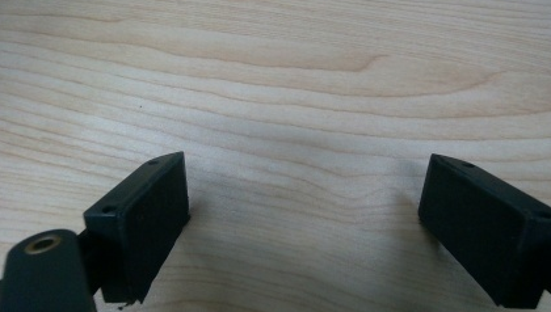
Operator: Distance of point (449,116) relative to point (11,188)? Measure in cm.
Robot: 17.4 cm.
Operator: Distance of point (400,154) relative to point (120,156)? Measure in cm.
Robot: 11.0 cm.
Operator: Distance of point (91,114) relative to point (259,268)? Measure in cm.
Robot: 9.5 cm.
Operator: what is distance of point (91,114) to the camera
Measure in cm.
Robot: 12.1 cm.
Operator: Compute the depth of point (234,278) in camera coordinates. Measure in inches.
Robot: 3.6 in.
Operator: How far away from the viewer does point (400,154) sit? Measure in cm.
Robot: 11.1 cm.
